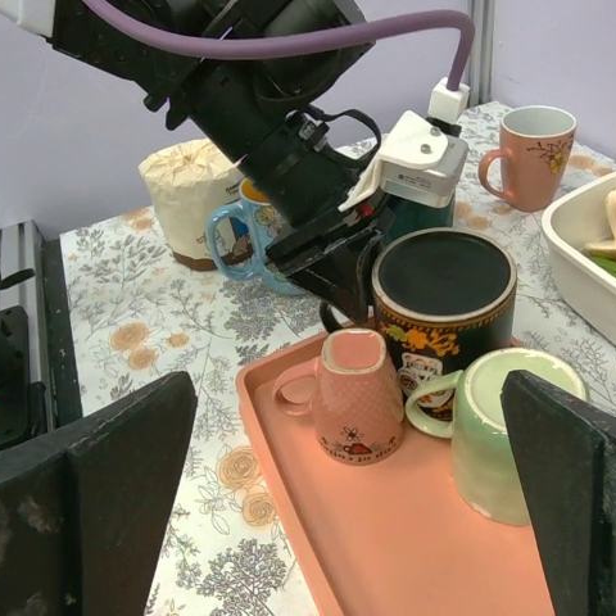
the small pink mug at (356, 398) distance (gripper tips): 22.5 cm
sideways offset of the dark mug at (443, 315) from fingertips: right by 6.1 cm
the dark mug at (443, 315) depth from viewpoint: 36.4 cm
